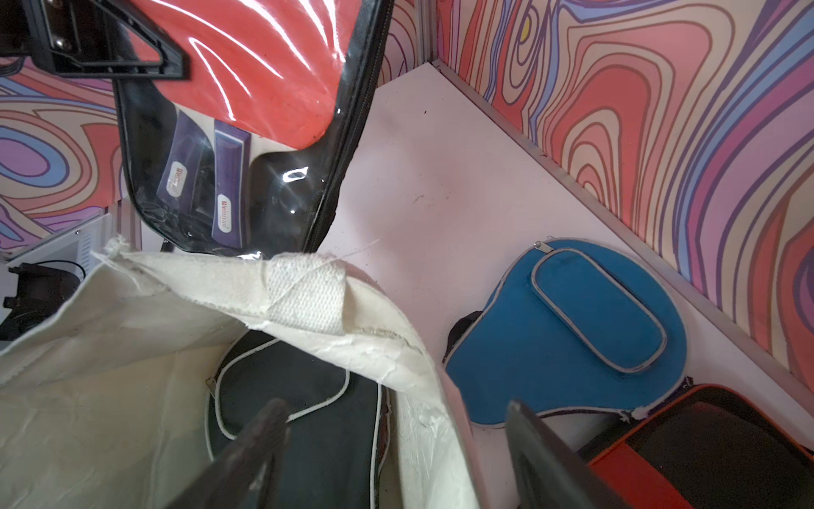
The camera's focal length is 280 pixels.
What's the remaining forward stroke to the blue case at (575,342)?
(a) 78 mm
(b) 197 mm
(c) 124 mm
(b)
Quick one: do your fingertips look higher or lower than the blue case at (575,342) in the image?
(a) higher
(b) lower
(b)
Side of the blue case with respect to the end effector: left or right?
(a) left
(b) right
(b)
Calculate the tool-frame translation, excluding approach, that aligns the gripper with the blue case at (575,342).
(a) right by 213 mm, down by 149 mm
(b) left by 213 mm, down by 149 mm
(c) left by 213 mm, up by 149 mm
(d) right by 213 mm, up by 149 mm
(a)
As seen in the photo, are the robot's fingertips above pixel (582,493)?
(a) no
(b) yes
(b)
